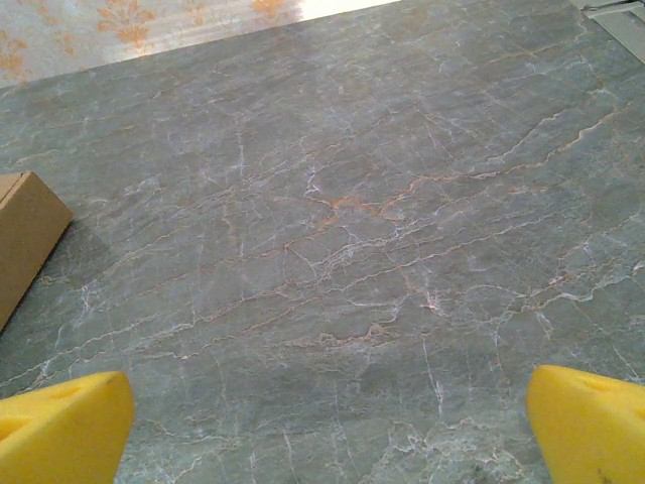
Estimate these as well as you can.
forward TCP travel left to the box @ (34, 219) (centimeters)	15
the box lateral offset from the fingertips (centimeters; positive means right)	-17
